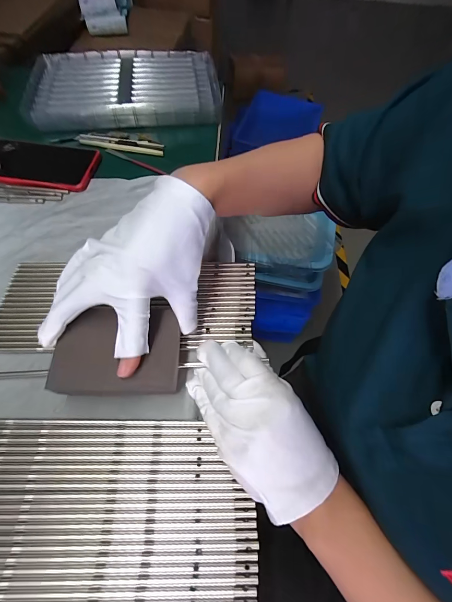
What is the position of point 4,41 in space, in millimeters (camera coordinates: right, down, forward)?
(-508, -596, 677)

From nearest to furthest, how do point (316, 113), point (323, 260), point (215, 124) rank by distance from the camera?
point (215, 124), point (323, 260), point (316, 113)

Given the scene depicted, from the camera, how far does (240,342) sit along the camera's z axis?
28.3cm

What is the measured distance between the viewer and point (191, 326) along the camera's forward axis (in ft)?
0.857

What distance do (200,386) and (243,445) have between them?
6.8 cm

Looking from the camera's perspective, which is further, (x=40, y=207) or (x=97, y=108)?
(x=97, y=108)

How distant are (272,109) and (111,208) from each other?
1.242 meters

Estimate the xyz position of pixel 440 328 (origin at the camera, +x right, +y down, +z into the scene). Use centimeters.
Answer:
(12.8, 1.6, 17.6)

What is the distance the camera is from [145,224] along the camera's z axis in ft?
0.735

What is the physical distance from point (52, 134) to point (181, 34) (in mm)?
833

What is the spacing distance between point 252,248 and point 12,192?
0.446 m

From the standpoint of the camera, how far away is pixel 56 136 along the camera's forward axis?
423mm

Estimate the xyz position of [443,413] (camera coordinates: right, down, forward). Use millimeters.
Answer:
(120, 62, 163)

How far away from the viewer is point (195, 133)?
46.3 centimetres

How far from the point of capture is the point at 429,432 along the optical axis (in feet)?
0.557

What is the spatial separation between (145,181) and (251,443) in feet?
1.044

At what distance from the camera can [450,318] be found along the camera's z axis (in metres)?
0.157

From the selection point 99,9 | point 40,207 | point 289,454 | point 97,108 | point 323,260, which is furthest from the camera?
point 99,9

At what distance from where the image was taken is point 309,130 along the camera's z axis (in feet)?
4.925

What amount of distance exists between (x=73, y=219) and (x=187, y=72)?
0.319 meters

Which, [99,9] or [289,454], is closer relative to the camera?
[289,454]

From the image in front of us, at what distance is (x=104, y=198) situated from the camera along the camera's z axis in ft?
1.174

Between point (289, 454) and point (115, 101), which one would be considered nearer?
point (289, 454)
